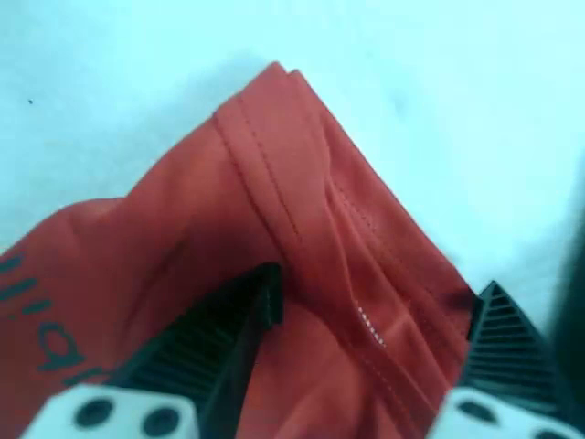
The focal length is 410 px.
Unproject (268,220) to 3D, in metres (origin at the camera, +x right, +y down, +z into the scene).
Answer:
(-0.009, 0.000, 0.114)

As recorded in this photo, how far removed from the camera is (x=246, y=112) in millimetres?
105

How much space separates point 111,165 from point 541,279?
130 millimetres

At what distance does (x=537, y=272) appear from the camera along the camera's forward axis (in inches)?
4.82

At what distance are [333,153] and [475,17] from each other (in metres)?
0.04

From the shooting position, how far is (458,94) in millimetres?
103

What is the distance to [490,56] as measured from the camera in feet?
0.33

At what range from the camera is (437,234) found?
0.389 ft

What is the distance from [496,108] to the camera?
104 millimetres

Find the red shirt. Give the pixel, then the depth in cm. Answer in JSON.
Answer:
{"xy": [273, 230], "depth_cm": 11.5}

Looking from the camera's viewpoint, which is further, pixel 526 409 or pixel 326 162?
pixel 326 162

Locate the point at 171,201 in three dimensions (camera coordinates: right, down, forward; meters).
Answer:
(-0.035, -0.005, 0.112)

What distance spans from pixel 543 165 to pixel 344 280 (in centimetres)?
6.1

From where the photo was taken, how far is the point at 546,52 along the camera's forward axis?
98 millimetres

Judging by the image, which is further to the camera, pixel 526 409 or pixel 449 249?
pixel 449 249

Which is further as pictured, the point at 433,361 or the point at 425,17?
the point at 433,361

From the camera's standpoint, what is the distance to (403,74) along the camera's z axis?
102 millimetres
